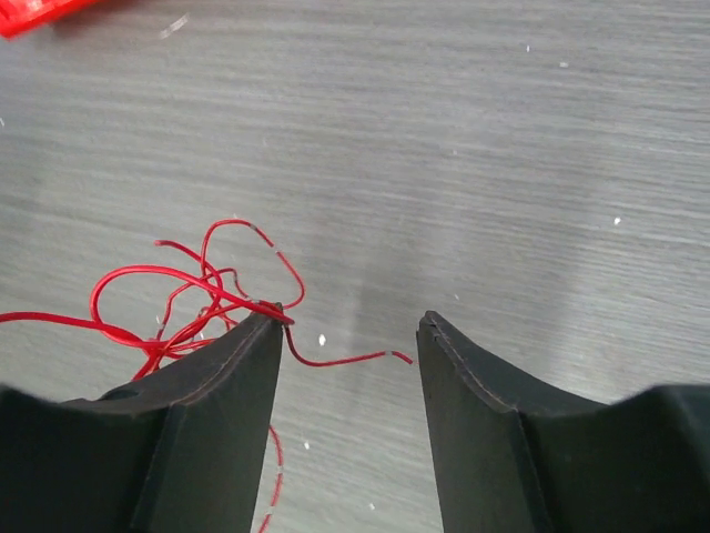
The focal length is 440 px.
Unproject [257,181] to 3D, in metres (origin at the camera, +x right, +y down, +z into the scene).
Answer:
(-0.062, -0.053, 0.274)

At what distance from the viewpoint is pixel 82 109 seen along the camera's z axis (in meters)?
0.312

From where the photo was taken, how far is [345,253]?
25.7 centimetres

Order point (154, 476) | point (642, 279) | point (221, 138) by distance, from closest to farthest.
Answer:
point (154, 476) < point (642, 279) < point (221, 138)

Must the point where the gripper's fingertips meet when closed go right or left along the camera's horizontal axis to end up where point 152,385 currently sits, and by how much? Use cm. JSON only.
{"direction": "left", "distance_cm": 3.5}

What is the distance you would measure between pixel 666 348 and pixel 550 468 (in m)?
0.207

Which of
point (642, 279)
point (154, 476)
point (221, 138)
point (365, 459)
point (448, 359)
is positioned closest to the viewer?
point (154, 476)

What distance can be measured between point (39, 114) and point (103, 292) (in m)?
0.148

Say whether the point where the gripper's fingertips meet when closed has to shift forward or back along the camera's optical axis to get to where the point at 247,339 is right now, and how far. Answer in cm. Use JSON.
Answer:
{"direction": "back", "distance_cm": 3.8}

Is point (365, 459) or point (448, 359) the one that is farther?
point (365, 459)

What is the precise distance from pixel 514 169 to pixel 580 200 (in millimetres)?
38

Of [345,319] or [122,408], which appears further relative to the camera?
[345,319]

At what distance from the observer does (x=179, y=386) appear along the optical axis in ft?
0.259

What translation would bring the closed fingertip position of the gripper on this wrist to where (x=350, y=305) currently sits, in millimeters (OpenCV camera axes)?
(-1, 5, 105)

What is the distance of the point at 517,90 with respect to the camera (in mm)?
242

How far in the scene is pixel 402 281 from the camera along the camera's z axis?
248 mm

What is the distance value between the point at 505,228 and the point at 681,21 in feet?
0.459

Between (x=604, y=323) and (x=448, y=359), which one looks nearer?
(x=448, y=359)

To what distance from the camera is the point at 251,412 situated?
11.0 centimetres

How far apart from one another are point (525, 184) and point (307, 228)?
0.127 meters

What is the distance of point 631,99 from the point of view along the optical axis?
22.8 centimetres

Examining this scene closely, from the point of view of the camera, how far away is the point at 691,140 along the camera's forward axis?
0.220 m

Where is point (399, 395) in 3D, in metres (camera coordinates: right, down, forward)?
(0.024, 0.073, 0.243)

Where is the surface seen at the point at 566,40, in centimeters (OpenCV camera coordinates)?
(11.6, -12.5, 23.8)

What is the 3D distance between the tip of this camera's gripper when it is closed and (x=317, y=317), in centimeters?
11.1

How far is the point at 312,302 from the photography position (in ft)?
0.852

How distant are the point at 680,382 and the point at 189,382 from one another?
0.234 m
